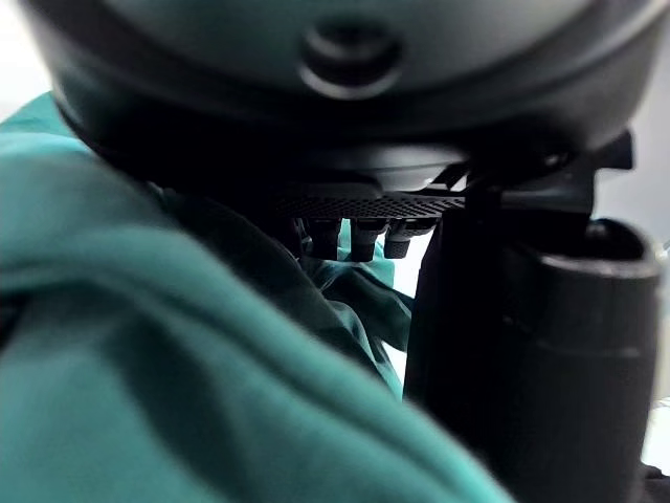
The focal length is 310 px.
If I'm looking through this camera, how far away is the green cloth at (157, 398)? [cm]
It's roughly 4 cm from the lens.

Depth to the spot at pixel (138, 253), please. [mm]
The camera is 52 mm from the spot at pixel (138, 253).

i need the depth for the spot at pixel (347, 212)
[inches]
Close to 4 in.

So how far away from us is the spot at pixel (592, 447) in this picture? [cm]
Around 5 cm.

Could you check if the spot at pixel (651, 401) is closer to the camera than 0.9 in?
no

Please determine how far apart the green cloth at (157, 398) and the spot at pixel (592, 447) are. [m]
The distance is about 0.06 m.

